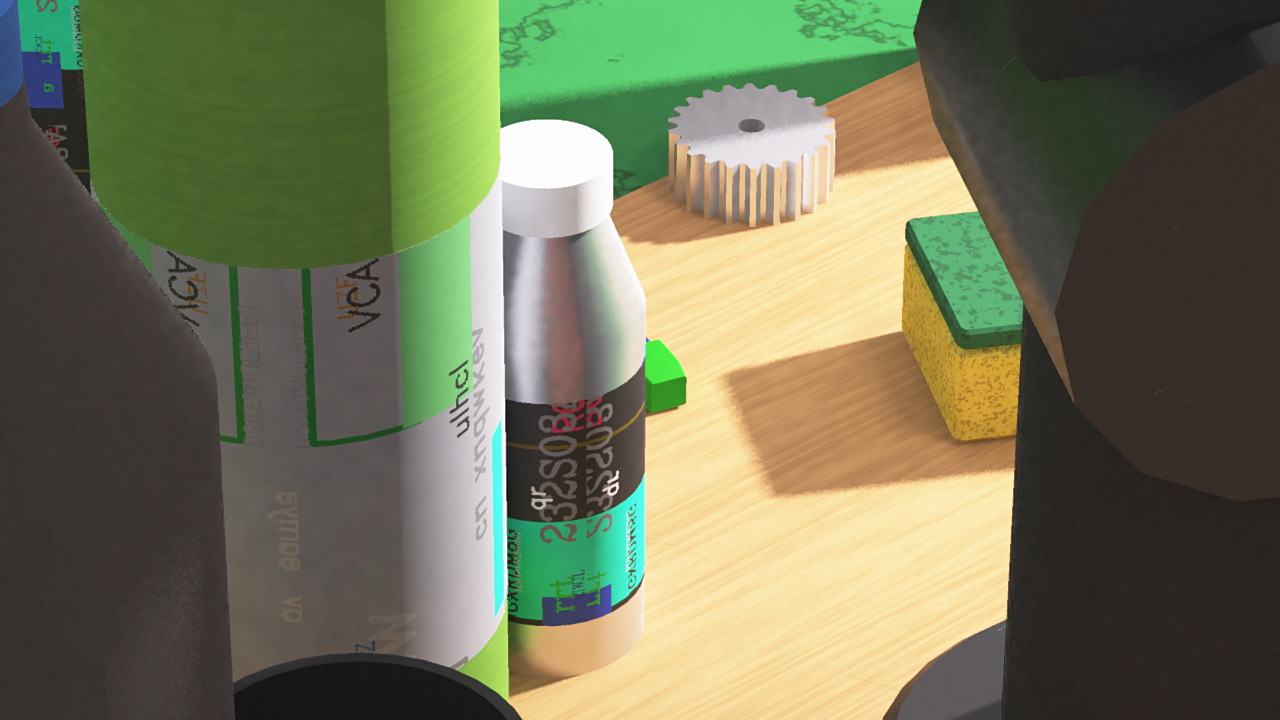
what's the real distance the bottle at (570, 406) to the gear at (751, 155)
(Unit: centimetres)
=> 22.1 cm.
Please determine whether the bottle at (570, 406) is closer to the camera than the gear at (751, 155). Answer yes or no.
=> Yes.
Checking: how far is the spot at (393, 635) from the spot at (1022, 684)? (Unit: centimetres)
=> 13.8 cm.
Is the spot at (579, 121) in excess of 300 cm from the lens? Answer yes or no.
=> No.
